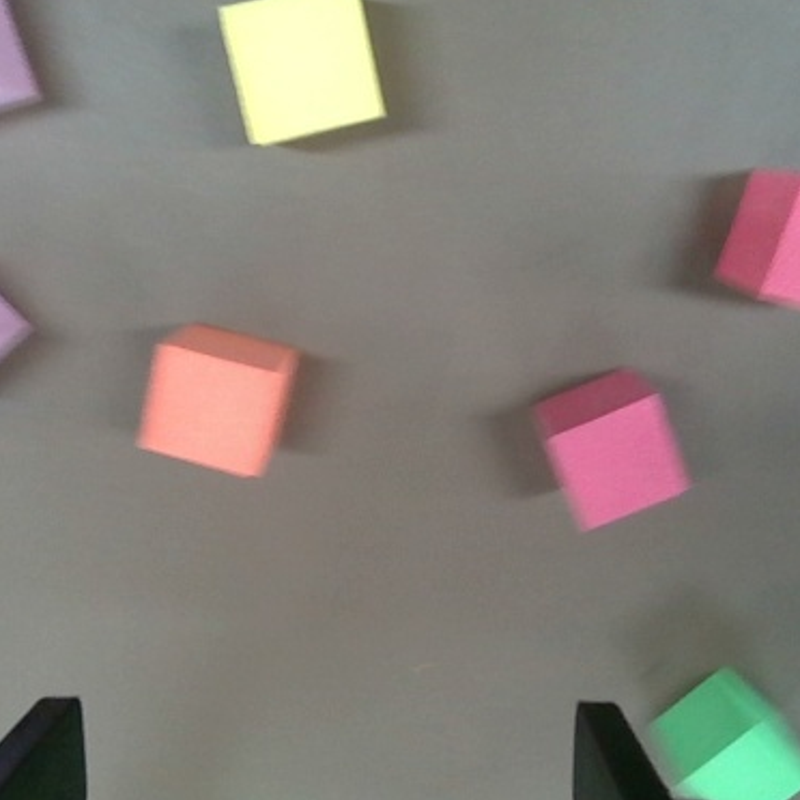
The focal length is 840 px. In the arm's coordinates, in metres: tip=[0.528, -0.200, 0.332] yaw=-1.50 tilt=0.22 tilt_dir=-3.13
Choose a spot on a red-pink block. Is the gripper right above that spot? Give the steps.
Red-pink block: pixel (605, 429)
Spot straight below the gripper: (369, 363)
Offset right in the picture ≈ 0.126 m
Offset up in the picture ≈ -0.025 m
Picture right, in the arm's axes = (cos(yaw), sin(yaw)) = (cos(-1.50), sin(-1.50)) = (0.071, -0.997)
Picture up, in the arm's axes = (-sin(yaw), cos(yaw)) = (0.997, 0.071)
Move = offset right * picture right + offset up * picture up = 0.126 * (0.071, -0.997) + (-0.025) * (0.997, 0.071) = (-0.016, -0.127) m
New position = tip + move = (0.528, -0.200) + (-0.016, -0.127) = (0.512, -0.327) m
Distance to move = sqrt((-0.016)^2 + (-0.127)^2) = 0.128 m
Lined up (within 0.02 m)? 0.128 >= 0.02, so no
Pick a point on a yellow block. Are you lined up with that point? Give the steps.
Yellow block: pixel (300, 52)
Spot straight below the gripper: (369, 363)
Offset right in the picture ≈ -0.027 m
Offset up in the picture ≈ 0.161 m
Picture right, in the arm's axes = (cos(yaw), sin(yaw)) = (cos(-1.50), sin(-1.50)) = (0.071, -0.997)
Picture up, in the arm's axes = (-sin(yaw), cos(yaw)) = (0.997, 0.071)
Move = offset right * picture right + offset up * picture up = -0.027 * (0.071, -0.997) + 0.161 * (0.997, 0.071) = (0.159, 0.038) m
New position = tip + move = (0.528, -0.200) + (0.159, 0.038) = (0.687, -0.162) m
Distance to move = sqrt(0.159^2 + 0.038^2) = 0.163 m
Lined up (within 0.02 m)? 0.163 >= 0.02, so no
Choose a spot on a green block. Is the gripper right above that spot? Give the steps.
Green block: pixel (725, 740)
Spot straight below the gripper: (369, 363)
Offset right in the picture ≈ 0.215 m
Offset up in the picture ≈ -0.231 m
Picture right, in the arm's axes = (cos(yaw), sin(yaw)) = (cos(-1.50), sin(-1.50)) = (0.071, -0.997)
Picture up, in the arm's axes = (-sin(yaw), cos(yaw)) = (0.997, 0.071)
Move = offset right * picture right + offset up * picture up = 0.215 * (0.071, -0.997) + (-0.231) * (0.997, 0.071) = (-0.215, -0.231) m
New position = tip + move = (0.528, -0.200) + (-0.215, -0.231) = (0.313, -0.431) m
Distance to move = sqrt((-0.215)^2 + (-0.231)^2) = 0.316 m
Lined up (within 0.02 m)? 0.316 >= 0.02, so no
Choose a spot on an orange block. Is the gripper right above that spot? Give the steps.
Orange block: pixel (218, 381)
Spot straight below the gripper: (369, 363)
Offset right in the picture ≈ -0.077 m
Offset up in the picture ≈ 0.006 m, after correcting for the viewing angle (in raw pixels, the point is below the landing spot)
Picture right, in the arm's axes = (cos(yaw), sin(yaw)) = (cos(-1.50), sin(-1.50)) = (0.071, -0.997)
Picture up, in the arm's axes = (-sin(yaw), cos(yaw)) = (0.997, 0.071)
Move = offset right * picture right + offset up * picture up = -0.077 * (0.071, -0.997) + 0.006 * (0.997, 0.071) = (0.001, 0.077) m
New position = tip + move = (0.528, -0.200) + (0.001, 0.077) = (0.529, -0.123) m
Distance to move = sqrt(0.001^2 + 0.077^2) = 0.077 m
Lined up (within 0.02 m)? 0.077 >= 0.02, so no
